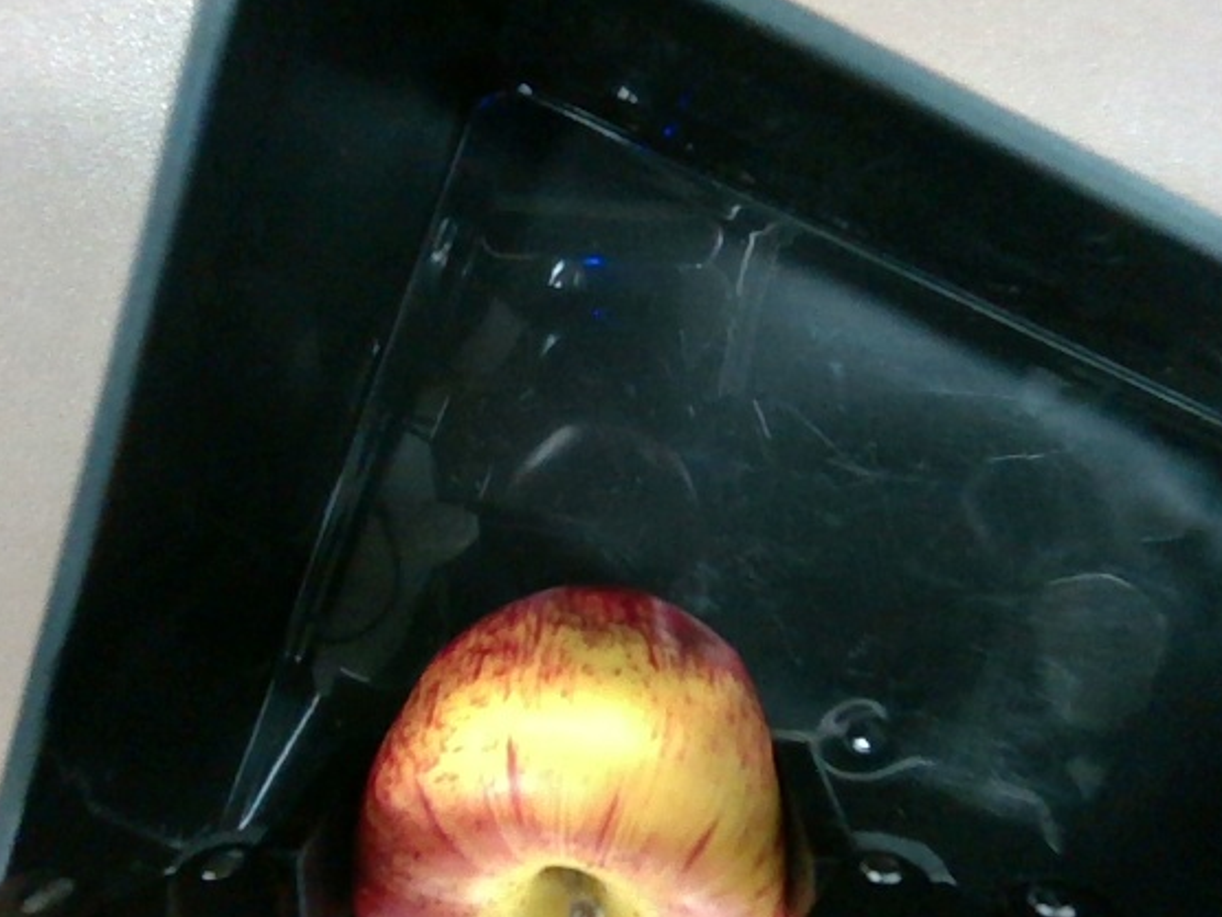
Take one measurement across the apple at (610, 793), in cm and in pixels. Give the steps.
Physical size ≈ 6.5 cm
Opposite edges: (365, 793), (781, 793)
Apparent size = 781 − 365 = 416 px
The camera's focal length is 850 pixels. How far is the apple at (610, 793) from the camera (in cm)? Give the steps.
Distance = focal length × physical size ÷ apparent size = 850 × 6.5 ÷ 416 = 13.3 cm
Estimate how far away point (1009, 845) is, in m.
0.240
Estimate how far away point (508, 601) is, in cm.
21.6
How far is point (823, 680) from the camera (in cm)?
22.4
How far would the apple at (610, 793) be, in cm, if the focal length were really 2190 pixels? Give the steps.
Distance = focal length × physical size ÷ apparent size = 2190 × 6.5 ÷ 416 = 34.2 cm
